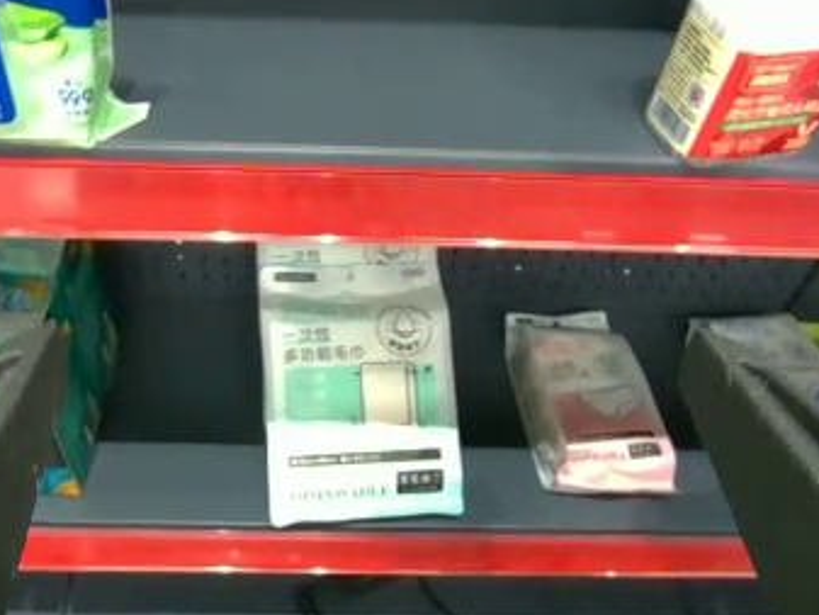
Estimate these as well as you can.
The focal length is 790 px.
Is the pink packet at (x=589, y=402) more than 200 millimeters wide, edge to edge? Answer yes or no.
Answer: No
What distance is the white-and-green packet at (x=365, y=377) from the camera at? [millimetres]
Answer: Roughly 717 millimeters
